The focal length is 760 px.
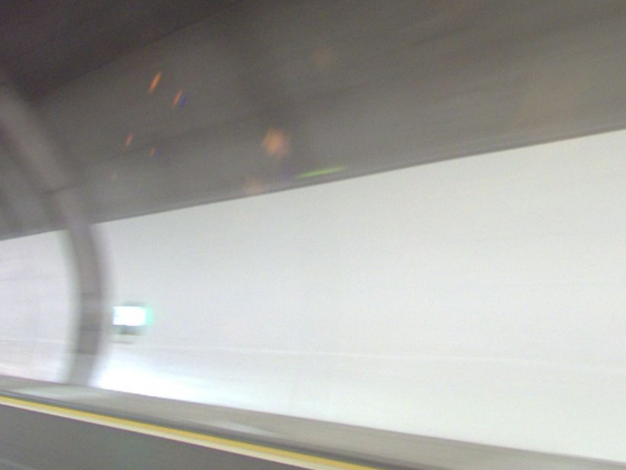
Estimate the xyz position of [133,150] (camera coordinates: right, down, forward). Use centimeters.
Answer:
(-275, -127, 1301)

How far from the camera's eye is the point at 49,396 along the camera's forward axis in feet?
45.9

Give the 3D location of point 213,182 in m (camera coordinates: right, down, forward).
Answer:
(-1.40, -0.72, 11.84)

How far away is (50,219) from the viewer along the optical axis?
16562 millimetres

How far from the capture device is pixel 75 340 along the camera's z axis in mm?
16174

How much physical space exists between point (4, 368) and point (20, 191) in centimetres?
432

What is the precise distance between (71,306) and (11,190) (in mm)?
2672

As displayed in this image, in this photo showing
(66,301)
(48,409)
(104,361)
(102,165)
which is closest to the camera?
(48,409)

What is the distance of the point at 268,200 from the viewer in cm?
1094

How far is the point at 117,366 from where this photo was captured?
14.6 metres

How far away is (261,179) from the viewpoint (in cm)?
1093

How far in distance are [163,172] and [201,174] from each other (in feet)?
3.41

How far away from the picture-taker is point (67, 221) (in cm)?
1600

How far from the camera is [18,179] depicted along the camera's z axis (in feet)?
54.6

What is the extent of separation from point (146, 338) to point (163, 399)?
1391 mm

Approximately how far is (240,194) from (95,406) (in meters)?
3.88

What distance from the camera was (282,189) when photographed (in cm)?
1067

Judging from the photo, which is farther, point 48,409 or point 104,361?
point 104,361

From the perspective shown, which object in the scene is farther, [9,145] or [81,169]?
[9,145]

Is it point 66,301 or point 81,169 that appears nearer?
point 81,169

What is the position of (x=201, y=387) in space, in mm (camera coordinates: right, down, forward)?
(-1666, 2308, 12185)

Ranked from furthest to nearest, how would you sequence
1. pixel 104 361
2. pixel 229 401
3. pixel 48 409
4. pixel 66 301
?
pixel 66 301
pixel 104 361
pixel 48 409
pixel 229 401

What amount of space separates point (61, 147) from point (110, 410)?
525 centimetres
